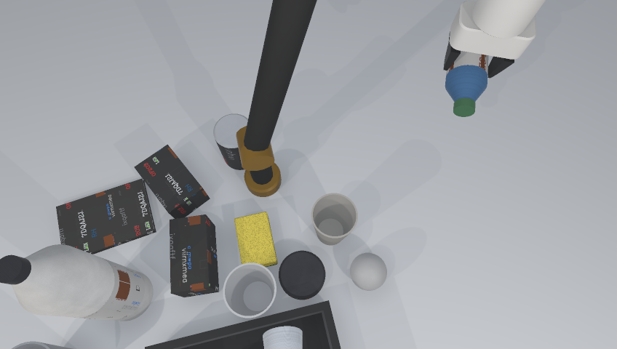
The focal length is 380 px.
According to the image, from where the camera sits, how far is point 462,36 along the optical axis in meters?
0.497

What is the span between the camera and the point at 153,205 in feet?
2.521

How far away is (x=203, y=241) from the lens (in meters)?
0.662

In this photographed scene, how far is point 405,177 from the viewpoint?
79.7cm

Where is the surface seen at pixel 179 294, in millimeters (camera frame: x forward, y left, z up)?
(658, 223, -208)

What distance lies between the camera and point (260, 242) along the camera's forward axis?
703mm

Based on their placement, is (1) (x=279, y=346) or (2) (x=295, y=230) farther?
(2) (x=295, y=230)

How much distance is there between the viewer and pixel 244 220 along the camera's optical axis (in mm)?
719

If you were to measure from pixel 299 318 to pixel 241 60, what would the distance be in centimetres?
59.5

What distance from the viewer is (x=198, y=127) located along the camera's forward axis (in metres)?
0.838

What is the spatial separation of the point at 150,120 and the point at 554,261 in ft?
2.879

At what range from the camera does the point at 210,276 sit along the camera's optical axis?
650 mm

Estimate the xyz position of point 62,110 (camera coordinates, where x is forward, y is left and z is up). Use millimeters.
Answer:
(852, 551, 144)

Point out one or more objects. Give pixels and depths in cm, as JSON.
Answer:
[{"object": "book", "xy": [106, 218], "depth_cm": 74.5}, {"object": "cup", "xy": [249, 290], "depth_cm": 70.2}, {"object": "box", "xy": [172, 182], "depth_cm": 72.0}]

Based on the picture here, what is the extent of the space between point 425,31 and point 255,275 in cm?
71.6

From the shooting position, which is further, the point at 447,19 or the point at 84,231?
the point at 447,19

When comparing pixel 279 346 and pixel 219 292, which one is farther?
pixel 219 292

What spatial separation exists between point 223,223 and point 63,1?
2.437 feet
